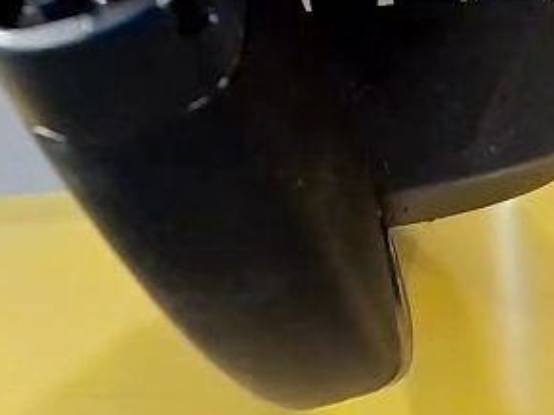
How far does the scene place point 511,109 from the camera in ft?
0.271

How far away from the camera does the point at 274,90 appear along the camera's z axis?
0.065 meters

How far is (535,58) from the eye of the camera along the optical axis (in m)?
0.083

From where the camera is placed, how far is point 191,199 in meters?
0.068

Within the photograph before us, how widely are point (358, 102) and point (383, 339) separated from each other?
35 millimetres

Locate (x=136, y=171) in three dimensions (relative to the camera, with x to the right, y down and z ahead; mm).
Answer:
(-15, -4, 66)

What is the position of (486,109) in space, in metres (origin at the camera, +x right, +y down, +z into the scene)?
(0.031, -0.015, 0.082)

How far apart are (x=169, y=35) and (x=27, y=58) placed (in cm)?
1.4

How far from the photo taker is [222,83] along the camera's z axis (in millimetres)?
62

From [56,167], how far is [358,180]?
37 mm

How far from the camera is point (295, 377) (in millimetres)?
87

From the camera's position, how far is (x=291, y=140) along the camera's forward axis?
0.068 metres

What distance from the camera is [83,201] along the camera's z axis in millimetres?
75

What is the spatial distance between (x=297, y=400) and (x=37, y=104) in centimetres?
5.6

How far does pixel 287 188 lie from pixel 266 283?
0.013m

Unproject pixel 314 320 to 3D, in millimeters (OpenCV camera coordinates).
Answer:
(5, 15, 80)

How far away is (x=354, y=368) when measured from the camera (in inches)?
3.39

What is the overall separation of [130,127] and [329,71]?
0.086 ft
